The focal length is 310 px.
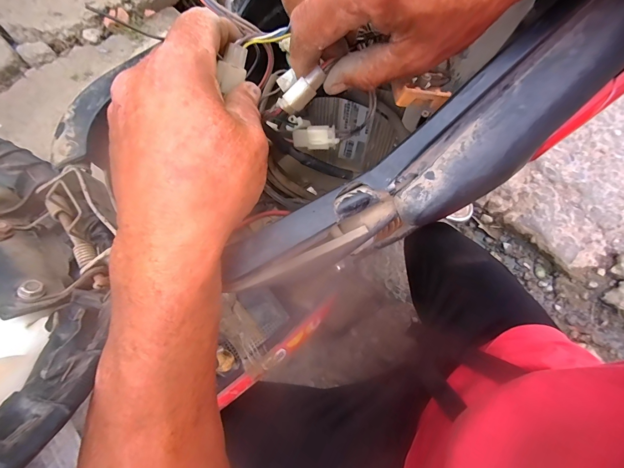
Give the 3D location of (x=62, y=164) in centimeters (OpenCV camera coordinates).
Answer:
(-16.6, -4.6, 20.8)

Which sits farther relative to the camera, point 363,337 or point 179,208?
point 363,337

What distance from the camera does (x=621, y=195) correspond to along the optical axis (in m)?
0.964

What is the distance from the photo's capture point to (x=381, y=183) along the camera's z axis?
0.207 m

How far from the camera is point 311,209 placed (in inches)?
7.88

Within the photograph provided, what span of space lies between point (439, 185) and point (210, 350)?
0.172 m

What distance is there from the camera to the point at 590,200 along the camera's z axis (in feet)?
3.137

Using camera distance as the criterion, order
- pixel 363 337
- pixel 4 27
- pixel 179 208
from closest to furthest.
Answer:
1. pixel 179 208
2. pixel 363 337
3. pixel 4 27

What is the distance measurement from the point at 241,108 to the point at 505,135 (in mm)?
164

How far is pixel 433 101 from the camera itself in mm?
215

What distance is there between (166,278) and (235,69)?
14.1 centimetres

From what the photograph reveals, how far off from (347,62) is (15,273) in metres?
0.245

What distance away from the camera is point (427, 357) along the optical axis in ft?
1.774

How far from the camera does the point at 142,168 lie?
0.460ft

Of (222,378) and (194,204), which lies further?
(222,378)

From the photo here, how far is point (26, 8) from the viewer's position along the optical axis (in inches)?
45.23

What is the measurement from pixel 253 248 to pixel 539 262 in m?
1.031

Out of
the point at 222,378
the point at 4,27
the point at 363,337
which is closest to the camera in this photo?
the point at 222,378

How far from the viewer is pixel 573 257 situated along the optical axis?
901 millimetres

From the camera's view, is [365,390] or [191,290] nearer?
[191,290]

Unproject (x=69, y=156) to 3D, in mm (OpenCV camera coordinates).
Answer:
(-162, -52, 209)

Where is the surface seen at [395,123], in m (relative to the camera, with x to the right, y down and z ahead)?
(0.068, -0.090, 0.254)

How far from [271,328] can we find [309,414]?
14.7cm
